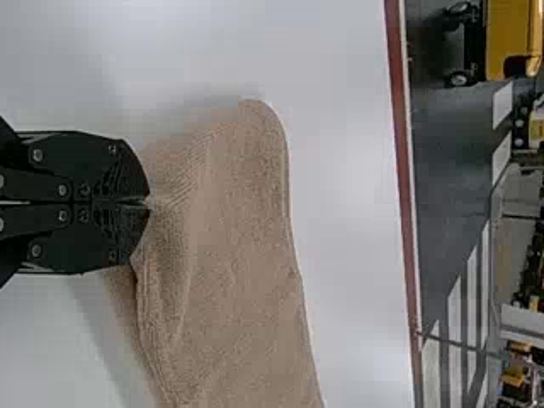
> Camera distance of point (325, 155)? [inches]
17.0 inches
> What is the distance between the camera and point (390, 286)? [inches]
23.7 inches
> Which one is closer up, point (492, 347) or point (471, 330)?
point (471, 330)
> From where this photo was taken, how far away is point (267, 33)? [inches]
13.3 inches
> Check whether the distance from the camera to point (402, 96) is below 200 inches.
yes
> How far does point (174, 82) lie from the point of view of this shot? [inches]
10.7 inches
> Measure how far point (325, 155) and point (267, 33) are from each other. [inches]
6.0 inches
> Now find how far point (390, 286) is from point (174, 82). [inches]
18.9 inches
